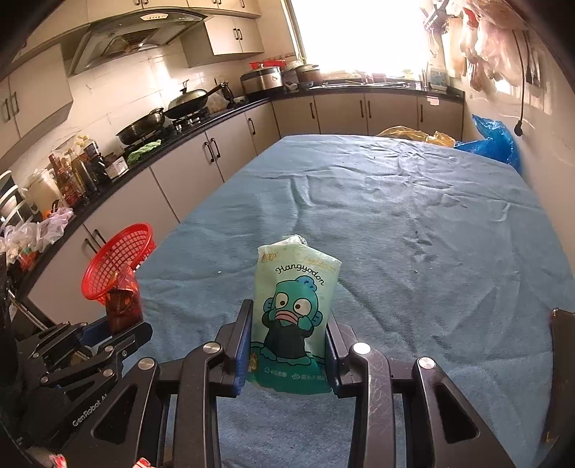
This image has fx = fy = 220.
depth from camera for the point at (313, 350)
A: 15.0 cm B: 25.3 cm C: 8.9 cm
C
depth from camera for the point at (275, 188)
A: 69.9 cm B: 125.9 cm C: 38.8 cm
C
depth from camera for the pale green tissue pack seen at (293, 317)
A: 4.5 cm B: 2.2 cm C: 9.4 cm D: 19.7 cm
C
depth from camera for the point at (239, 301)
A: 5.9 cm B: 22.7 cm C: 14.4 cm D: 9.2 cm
B
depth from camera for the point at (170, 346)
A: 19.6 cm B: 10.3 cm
A
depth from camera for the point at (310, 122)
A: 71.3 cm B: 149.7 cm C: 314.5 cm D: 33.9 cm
B
